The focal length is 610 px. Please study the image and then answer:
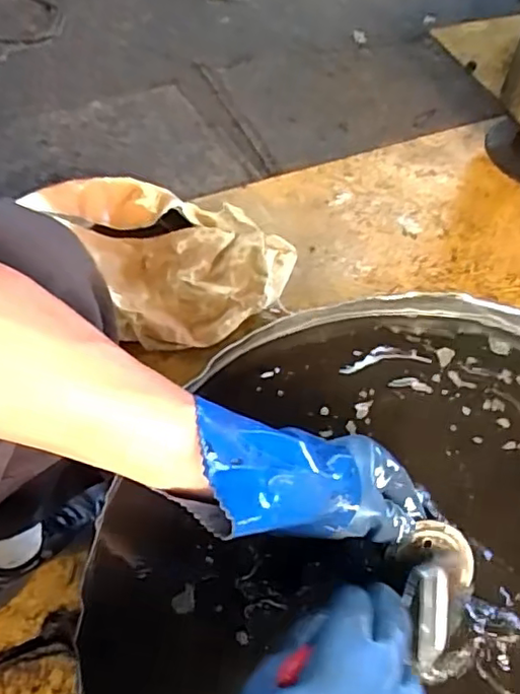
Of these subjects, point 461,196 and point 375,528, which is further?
point 461,196

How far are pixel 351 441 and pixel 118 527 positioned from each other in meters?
0.215

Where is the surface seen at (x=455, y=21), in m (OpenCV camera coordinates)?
(0.501, -0.810, 1.693)

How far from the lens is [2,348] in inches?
13.75

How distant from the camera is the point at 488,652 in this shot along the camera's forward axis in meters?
0.414

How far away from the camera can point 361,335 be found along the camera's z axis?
23.61 inches

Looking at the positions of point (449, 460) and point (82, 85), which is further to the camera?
point (82, 85)

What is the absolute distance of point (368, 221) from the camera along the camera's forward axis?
1.289 m

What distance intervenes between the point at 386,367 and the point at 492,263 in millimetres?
773

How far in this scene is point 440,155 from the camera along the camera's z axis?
1.408 m

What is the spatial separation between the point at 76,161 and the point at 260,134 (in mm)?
399

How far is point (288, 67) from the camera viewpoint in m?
1.567

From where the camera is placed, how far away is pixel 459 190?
1346 millimetres

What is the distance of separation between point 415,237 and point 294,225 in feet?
0.796

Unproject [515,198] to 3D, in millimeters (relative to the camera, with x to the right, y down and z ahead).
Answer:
(539, -304, 1337)

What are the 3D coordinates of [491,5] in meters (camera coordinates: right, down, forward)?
(0.579, -0.833, 1.660)

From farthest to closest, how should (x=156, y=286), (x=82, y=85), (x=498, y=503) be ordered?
(x=82, y=85) > (x=156, y=286) > (x=498, y=503)

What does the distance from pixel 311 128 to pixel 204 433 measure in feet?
3.936

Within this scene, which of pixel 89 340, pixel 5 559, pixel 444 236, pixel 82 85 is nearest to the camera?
pixel 89 340

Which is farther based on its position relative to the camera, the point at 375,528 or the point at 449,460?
the point at 449,460

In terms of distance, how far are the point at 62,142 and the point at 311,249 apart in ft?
1.808

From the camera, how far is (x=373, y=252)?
1.226 m

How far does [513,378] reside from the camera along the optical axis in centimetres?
56.8
